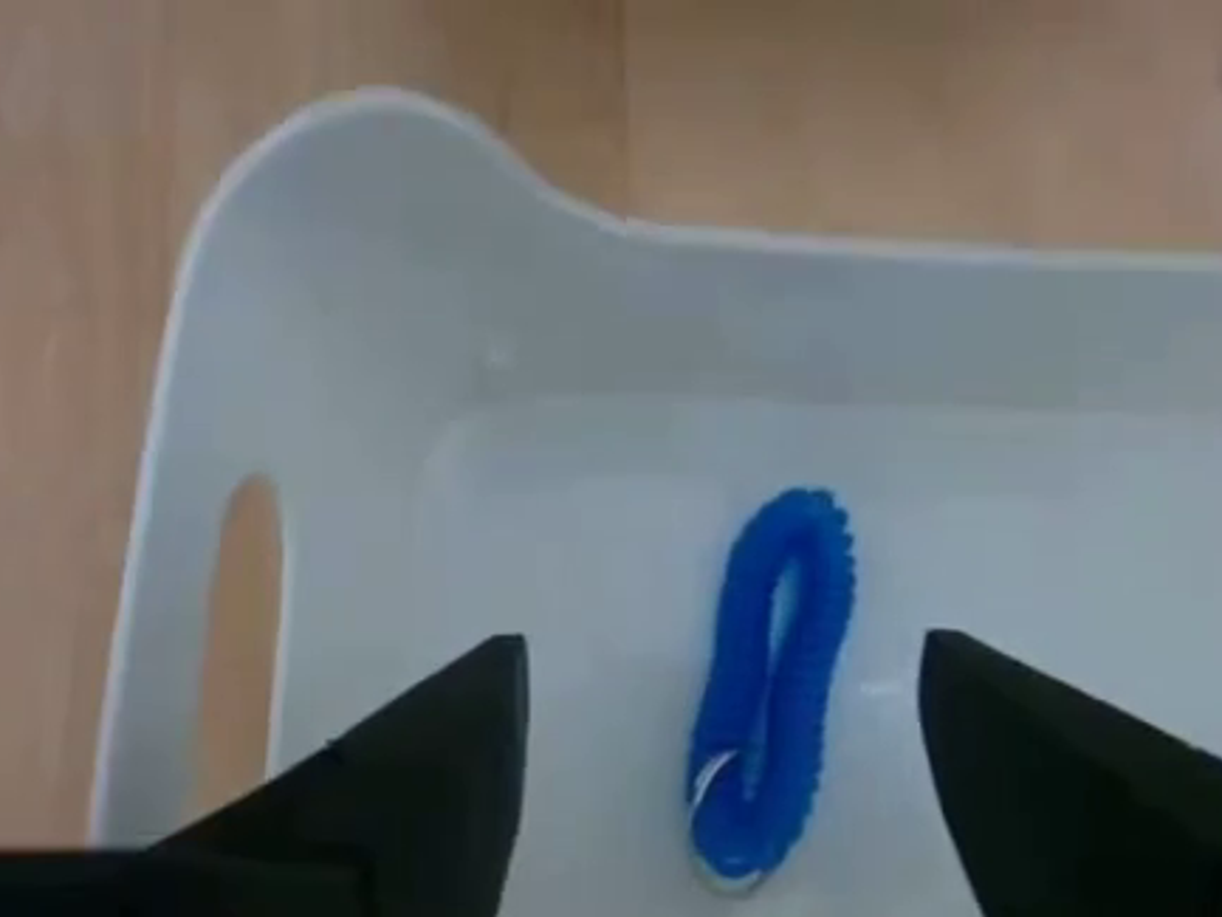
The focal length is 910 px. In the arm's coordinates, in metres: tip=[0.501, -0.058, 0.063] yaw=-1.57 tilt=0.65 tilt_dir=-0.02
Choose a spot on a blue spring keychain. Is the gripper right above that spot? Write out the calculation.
Blue spring keychain: pixel (766, 678)
Where the gripper would land: (680, 711)
Gap right in the image ≈ 0.015 m
Gap up in the image ≈ 0.006 m
Image right, in the arm's axes = (cos(yaw), sin(yaw)) = (cos(-1.57), sin(-1.57)) = (0.001, -1.000)
Image up, in the arm's axes = (-sin(yaw), cos(yaw)) = (1.000, 0.001)
Move = gap right × image right + gap up × image up = 0.015 × (0.001, -1.000) + 0.006 × (1.000, 0.001) = (0.006, -0.015) m
Target = tip + move = (0.501, -0.058) + (0.006, -0.015) = (0.507, -0.073) m
Distance to move = √(0.006² + (-0.015)²) = 0.016 m
Lined up (within 0.02 m)? 0.016 < 0.02, so yes
